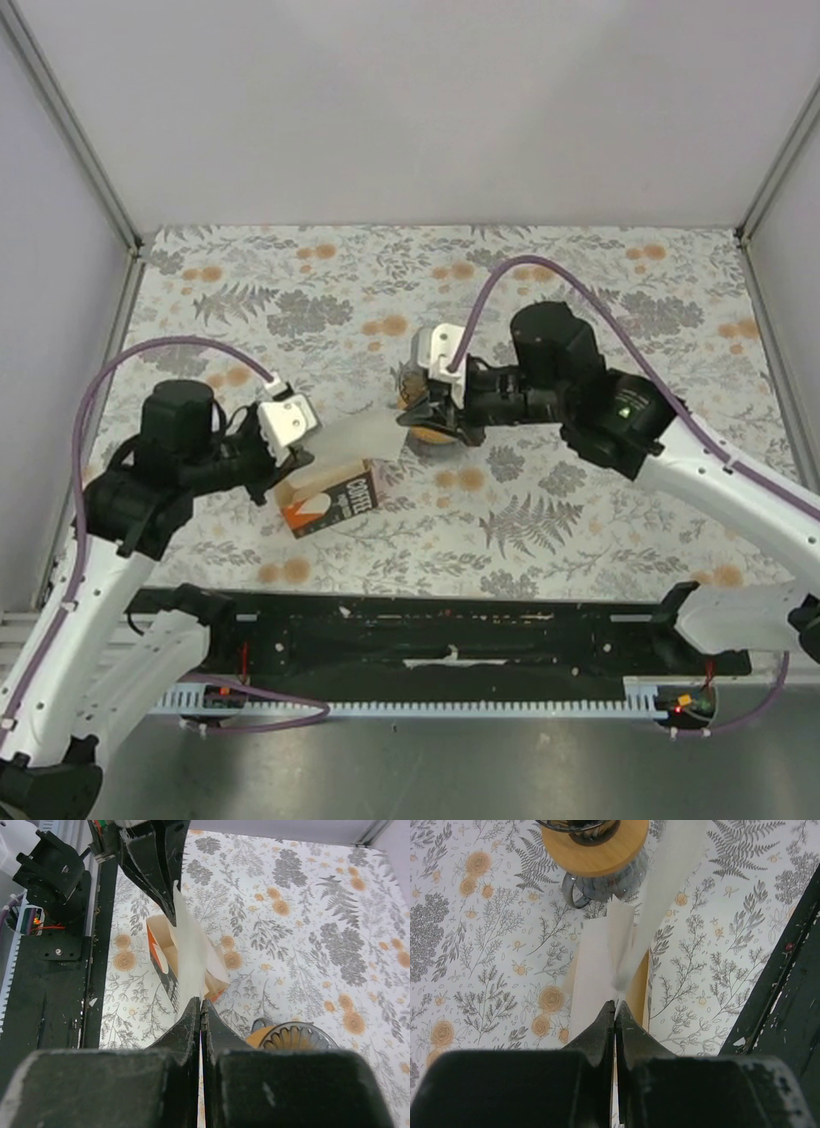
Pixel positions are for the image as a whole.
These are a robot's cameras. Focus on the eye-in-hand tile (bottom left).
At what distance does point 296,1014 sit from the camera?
470mm

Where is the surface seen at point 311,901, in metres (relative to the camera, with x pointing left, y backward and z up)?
(-0.250, -0.579, 0.169)

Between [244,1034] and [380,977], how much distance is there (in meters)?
0.333

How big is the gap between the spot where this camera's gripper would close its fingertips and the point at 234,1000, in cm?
31.8

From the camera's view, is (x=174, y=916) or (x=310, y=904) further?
(x=310, y=904)

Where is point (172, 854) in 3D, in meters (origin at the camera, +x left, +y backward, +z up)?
(0.025, -0.203, 0.097)

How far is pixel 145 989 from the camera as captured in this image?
1.452 ft

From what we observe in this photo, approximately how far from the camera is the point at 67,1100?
3.0cm

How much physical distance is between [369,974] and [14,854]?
25.46 inches

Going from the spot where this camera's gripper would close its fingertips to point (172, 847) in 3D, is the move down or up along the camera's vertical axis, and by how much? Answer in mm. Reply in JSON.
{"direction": "up", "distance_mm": 117}

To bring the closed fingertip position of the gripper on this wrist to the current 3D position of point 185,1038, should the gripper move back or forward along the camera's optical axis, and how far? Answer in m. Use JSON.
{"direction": "back", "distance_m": 0.060}

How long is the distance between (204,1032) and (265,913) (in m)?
0.494

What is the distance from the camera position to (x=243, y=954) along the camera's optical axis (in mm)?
499

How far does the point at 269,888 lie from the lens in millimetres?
573

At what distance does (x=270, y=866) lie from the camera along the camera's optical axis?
600 millimetres

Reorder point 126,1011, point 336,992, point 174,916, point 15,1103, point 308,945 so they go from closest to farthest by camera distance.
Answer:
1. point 15,1103
2. point 174,916
3. point 126,1011
4. point 336,992
5. point 308,945

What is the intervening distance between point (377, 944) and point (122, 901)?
56.5cm

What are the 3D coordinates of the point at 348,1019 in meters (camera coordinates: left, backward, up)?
(-0.279, -0.482, -0.087)

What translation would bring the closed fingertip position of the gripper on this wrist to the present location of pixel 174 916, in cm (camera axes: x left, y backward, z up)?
(2.9, -10.8, 7.7)

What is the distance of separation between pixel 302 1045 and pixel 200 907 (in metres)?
0.339

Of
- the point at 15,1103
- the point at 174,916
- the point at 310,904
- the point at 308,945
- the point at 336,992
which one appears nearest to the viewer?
the point at 15,1103

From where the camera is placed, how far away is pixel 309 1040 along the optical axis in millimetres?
300

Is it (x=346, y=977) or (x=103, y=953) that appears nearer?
(x=103, y=953)

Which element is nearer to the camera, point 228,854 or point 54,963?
point 54,963

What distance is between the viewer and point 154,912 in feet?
1.650

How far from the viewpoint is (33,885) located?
1.113 ft

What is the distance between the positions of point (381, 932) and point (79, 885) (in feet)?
2.193
